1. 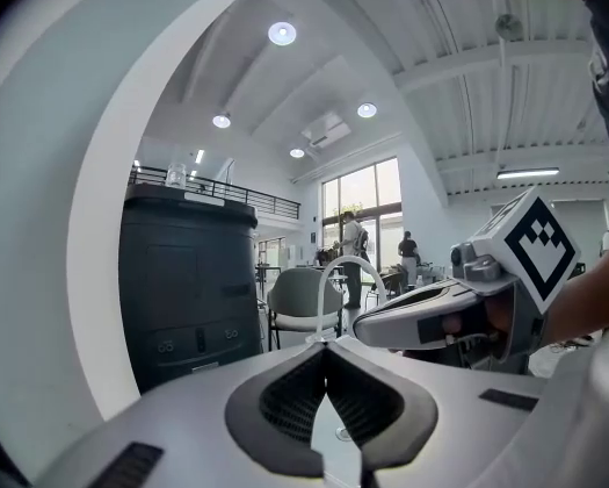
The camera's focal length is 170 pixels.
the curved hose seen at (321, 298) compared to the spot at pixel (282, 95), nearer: The curved hose seen at (321, 298).
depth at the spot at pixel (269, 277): 599 centimetres.
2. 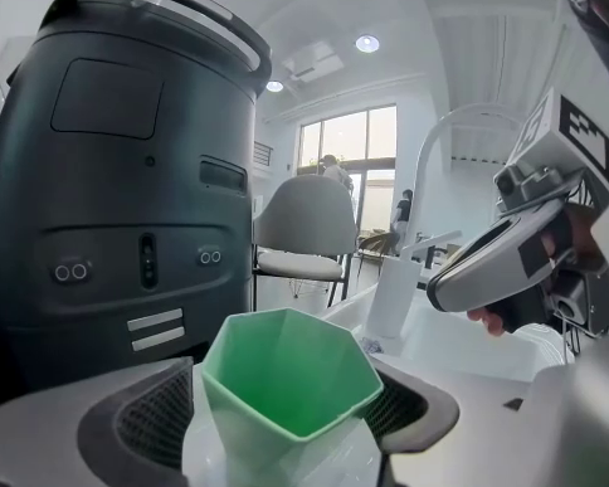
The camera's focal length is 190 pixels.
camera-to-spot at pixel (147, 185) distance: 22 centimetres.
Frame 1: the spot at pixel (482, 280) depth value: 9 centimetres.
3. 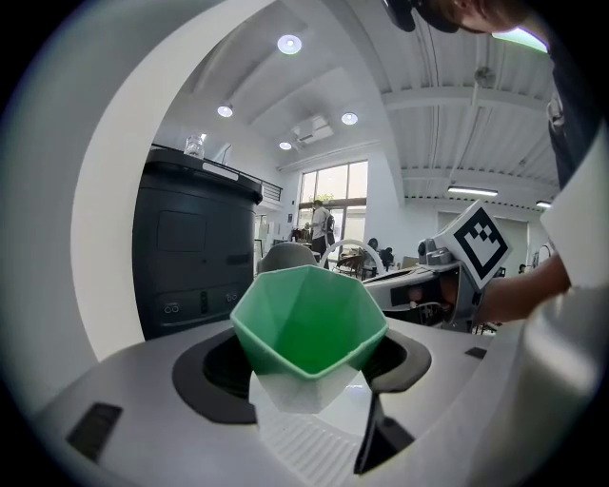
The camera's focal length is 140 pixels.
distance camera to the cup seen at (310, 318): 11 centimetres.
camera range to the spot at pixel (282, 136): 533 centimetres.
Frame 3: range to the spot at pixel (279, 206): 702 centimetres.
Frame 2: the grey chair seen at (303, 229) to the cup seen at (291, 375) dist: 58 centimetres.
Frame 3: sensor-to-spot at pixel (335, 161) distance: 543 centimetres.
